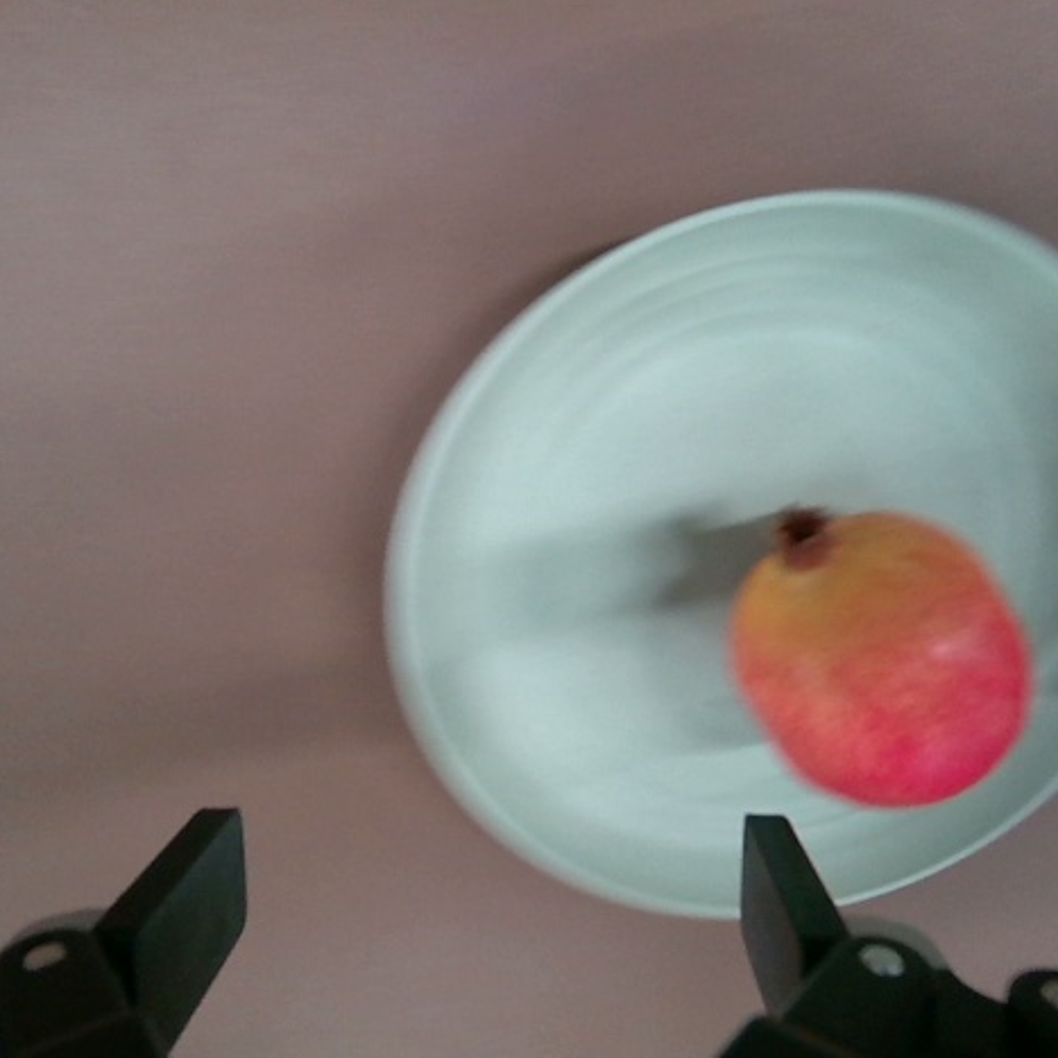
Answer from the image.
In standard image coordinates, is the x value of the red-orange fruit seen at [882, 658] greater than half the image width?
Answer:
Yes.
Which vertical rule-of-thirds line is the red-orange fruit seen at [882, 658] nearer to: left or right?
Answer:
Right.
